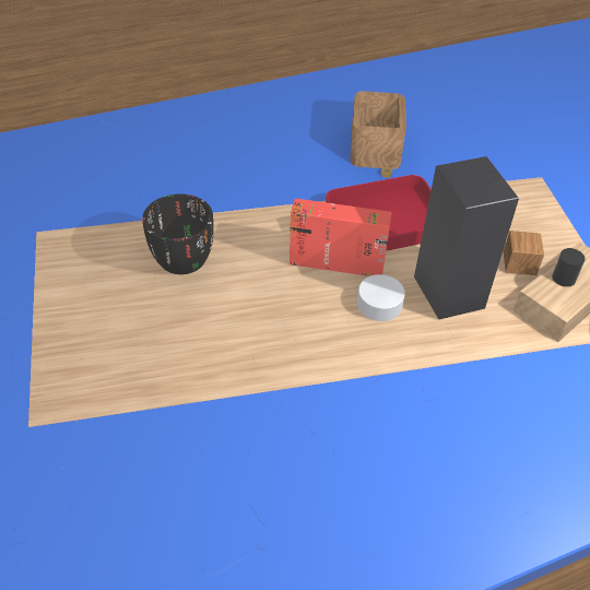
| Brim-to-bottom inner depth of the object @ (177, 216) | 57 mm |
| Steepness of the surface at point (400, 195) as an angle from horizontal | 2 deg |
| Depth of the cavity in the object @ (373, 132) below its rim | 50 mm |
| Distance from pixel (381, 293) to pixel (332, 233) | 84 mm |
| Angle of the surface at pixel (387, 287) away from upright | 90 deg |
